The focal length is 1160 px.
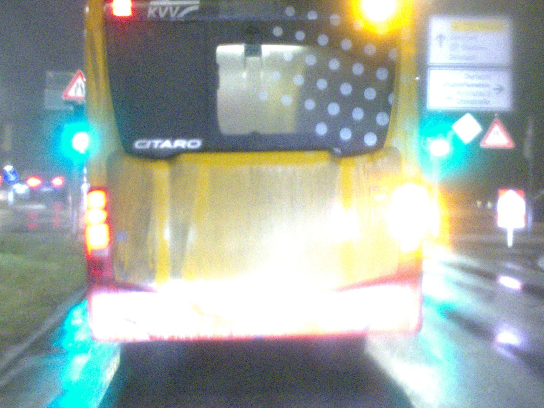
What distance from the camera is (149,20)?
26.4 ft

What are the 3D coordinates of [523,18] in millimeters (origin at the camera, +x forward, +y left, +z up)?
(30728, -6629, 4853)

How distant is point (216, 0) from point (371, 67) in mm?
1180

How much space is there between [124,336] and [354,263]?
1.68m

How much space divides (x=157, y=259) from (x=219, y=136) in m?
0.95

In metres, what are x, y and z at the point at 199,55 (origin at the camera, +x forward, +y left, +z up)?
(8.06, 0.50, 1.02)

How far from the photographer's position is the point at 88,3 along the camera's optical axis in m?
8.05

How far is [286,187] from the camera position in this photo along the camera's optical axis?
811cm

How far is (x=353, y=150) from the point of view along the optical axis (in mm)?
8135

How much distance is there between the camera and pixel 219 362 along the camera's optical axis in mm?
8115

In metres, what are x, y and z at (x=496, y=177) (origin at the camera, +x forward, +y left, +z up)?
(24.85, -4.78, 0.56)

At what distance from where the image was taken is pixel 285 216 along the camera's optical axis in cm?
812

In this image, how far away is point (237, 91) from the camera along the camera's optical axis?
8096 mm

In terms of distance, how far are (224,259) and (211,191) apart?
480mm

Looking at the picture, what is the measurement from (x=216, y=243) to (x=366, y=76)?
61.5 inches

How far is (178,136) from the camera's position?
26.6ft

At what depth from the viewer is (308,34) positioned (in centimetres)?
808

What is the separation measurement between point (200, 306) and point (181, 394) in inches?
30.3
